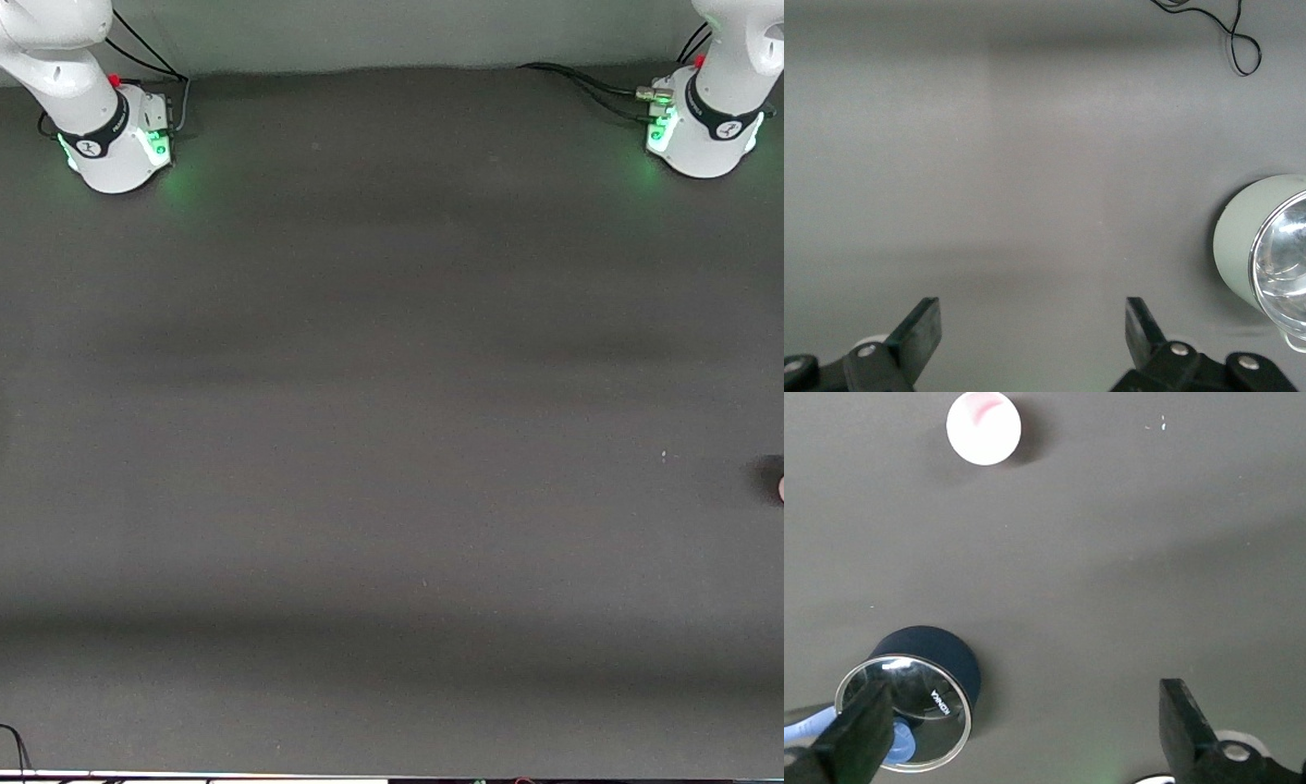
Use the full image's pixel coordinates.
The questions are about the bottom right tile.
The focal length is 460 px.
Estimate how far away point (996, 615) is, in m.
0.615
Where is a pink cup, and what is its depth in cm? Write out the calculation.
Location: (983, 426)
Endpoints: (946, 426), (1021, 426)
Size in pixels = 1021 - 946 = 75 px
Real size ≈ 7.8 cm
Depth = focal length × real size / size in pixels = 460 × 7.8 / 75 = 47.8 cm
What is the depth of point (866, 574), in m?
0.605
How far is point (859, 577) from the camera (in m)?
0.607
